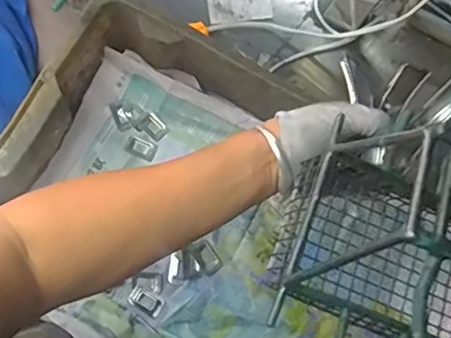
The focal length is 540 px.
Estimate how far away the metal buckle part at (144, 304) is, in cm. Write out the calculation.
Endpoints: (131, 291), (161, 311)
Actual size ≈ 4.3 cm
Apparent size = √((161 - 131)² + (311 - 291)²) = 36 px
Distance from the camera = focal length × actual size / apparent size = 540 × 4.3 / 36 = 64.5 cm
